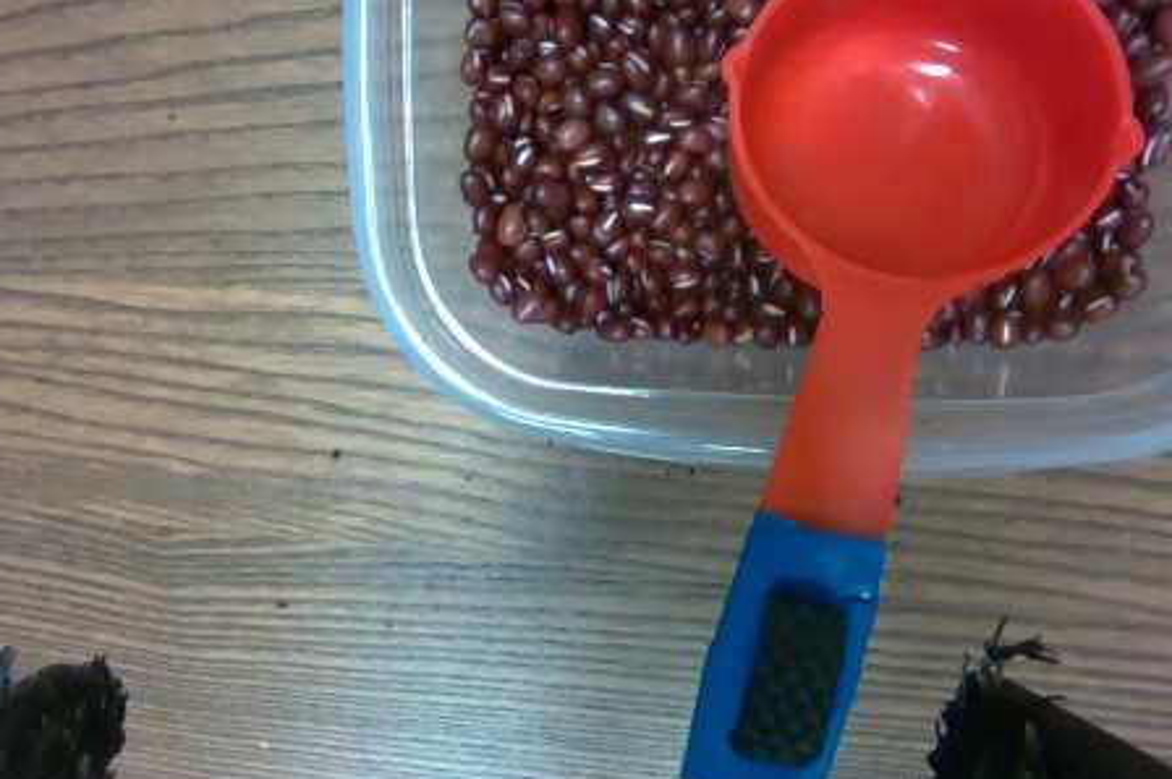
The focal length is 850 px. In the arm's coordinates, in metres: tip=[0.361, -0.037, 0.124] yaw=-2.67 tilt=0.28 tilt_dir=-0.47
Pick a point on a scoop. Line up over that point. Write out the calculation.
Scoop: at (924, 116)
Spot straight below the gripper: (623, 433)
Offset right in the image ≈ 0.058 m
Offset up in the image ≈ 0.074 m
Image right, in the arm's axes = (cos(yaw), sin(yaw)) = (cos(-2.67), sin(-2.67)) = (-0.891, -0.454)
Image up, in the arm's axes = (-sin(yaw), cos(yaw)) = (0.454, -0.891)
Move = offset right × image right + offset up × image up = 0.058 × (-0.891, -0.454) + 0.074 × (0.454, -0.891) = (-0.018, -0.092) m
New position = tip + move = (0.361, -0.037) + (-0.018, -0.092) = (0.343, -0.129) m
Distance to move = √((-0.018)² + (-0.092)²) = 0.094 m
Lined up before the move (within 0.02 m)? 0.094 ≥ 0.02, so no
